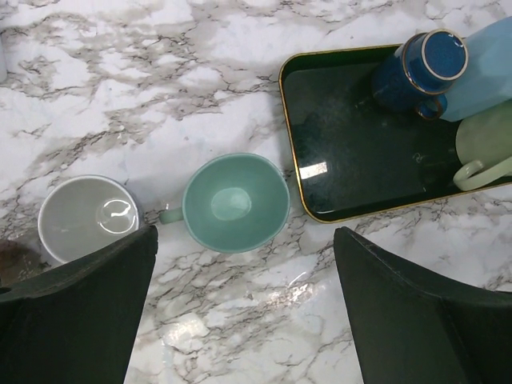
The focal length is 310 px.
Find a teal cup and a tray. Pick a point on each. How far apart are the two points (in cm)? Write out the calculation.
Teal cup: pixel (235, 204), depth ≈ 33.1 cm
Tray: pixel (366, 159), depth ≈ 36.2 cm
Gap across the image ≈ 15.8 cm
Depth gap = 36.2 − 33.1 = 3.1 cm
Total distance = √(gap across the image² + depth gap²) = √(15.8² + 3.1²) = 16.1 cm
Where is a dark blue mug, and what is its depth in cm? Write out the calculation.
Position in the image: (413, 79)
Edges: (391, 56), (450, 85)
Apparent size = √((450 − 391)² + (85 − 56)²) = 66 px
Actual size ≈ 6.5 cm
Distance from the camera = focal length × actual size ÷ apparent size = 310 × 6.5 ÷ 66 = 30.5 cm
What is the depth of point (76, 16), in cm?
31.0
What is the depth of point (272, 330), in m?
0.338
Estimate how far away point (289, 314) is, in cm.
34.2
